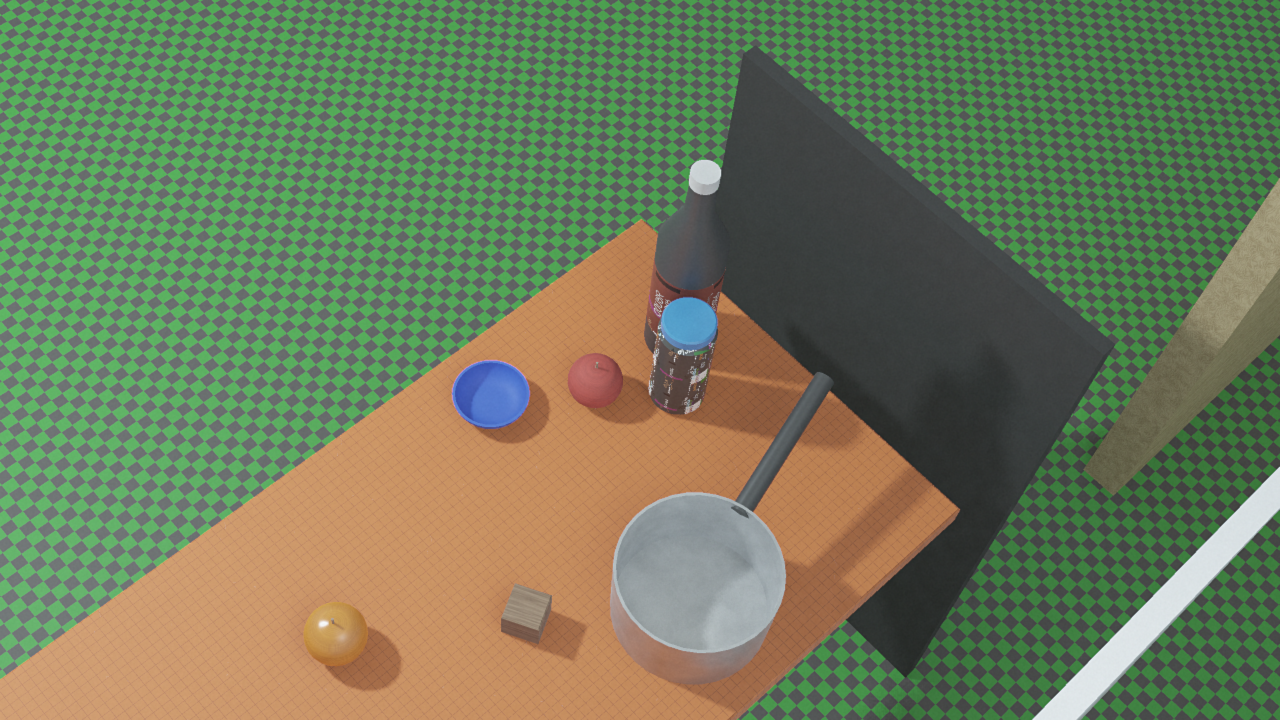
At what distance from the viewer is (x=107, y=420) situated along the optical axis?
2.589 meters

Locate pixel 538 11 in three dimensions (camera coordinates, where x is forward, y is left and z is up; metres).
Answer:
(3.109, 0.196, 0.672)

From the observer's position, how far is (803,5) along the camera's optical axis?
10.391ft

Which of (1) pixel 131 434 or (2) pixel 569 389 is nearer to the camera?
(2) pixel 569 389

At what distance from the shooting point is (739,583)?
1.671 metres

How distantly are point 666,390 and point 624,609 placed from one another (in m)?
0.277

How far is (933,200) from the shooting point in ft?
5.694

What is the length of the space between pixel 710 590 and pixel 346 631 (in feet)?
1.223

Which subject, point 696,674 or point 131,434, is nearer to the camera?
point 696,674

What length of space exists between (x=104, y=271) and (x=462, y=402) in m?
1.230

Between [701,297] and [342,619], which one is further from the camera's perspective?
[701,297]

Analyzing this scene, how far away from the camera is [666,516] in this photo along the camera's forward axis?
164.6cm

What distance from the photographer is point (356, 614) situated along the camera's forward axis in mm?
1577

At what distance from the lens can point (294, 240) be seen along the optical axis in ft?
9.167

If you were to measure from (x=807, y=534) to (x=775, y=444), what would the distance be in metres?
0.127

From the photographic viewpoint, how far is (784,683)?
244.3 cm

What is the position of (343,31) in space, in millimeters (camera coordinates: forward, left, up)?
(3047, 560, 621)
